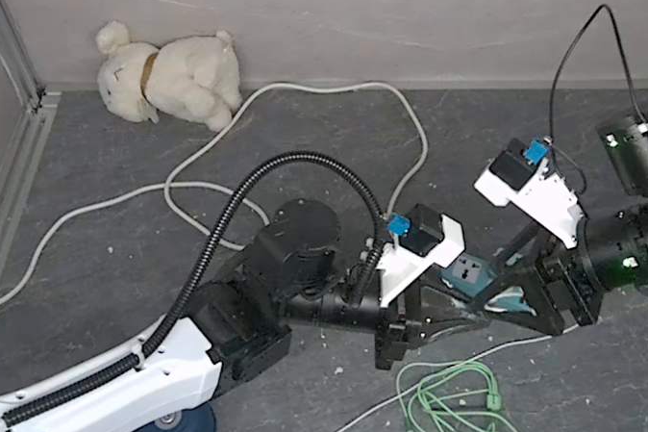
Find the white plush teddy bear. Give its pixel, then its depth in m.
(193, 77), 1.112 m
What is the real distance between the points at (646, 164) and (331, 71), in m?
0.778
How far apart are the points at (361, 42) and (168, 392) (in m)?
0.792
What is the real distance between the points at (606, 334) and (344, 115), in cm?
52.6
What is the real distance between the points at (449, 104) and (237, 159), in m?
0.376
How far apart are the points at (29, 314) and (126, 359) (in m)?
0.537
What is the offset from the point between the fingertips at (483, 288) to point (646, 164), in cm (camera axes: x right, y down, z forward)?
9.2, -11.5, -12.3
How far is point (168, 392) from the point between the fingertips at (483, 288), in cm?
28.8
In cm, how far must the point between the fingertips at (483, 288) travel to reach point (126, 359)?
31.3
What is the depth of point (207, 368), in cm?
53.2
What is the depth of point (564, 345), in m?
0.932
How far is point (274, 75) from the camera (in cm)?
125.1
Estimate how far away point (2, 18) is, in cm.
113.5
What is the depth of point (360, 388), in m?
0.897
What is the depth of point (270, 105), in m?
1.214
